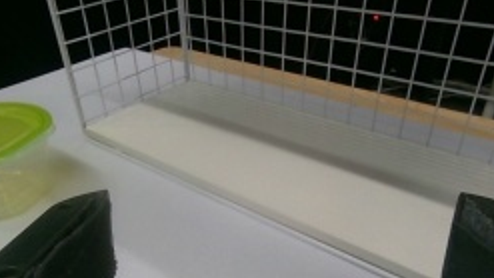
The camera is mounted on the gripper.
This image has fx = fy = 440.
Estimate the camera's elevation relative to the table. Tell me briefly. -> The camera is at 20.6 cm.
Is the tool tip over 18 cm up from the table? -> Nope.
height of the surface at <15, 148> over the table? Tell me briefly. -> Its height is 5.9 cm.
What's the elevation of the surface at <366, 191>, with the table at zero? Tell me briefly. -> It's 1.6 cm up.
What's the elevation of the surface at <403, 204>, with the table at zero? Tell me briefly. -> Its height is 1.6 cm.
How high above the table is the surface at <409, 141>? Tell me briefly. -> It's 1.7 cm up.
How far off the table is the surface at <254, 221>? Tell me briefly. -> Its height is 0.0 cm.
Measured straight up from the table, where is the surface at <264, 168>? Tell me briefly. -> It's 1.5 cm up.
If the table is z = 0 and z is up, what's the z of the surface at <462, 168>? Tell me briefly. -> It's 1.7 cm up.
